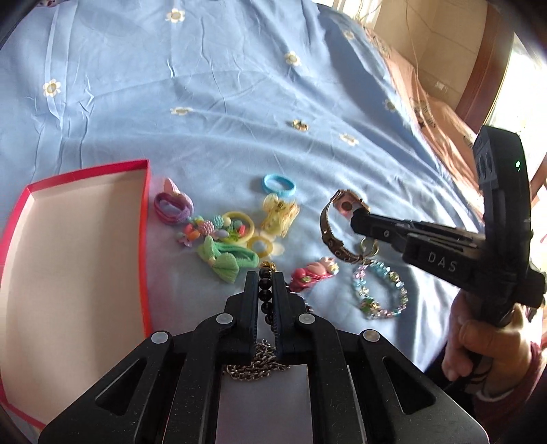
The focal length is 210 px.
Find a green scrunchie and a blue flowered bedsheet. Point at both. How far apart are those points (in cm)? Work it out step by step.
Green scrunchie: pixel (225, 258), depth ≈ 16.5 cm
Blue flowered bedsheet: pixel (200, 88), depth ≈ 36.1 cm
Difference in the image plane ≈ 32.7 cm
Depth difference = 36.1 - 16.5 = 19.6 cm
Total distance = sqrt(difference in the image plane^2 + depth difference^2) = sqrt(32.7^2 + 19.6^2) = 38.1 cm
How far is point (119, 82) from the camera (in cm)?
28.8
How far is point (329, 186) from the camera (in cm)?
26.9
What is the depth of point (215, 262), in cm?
16.5
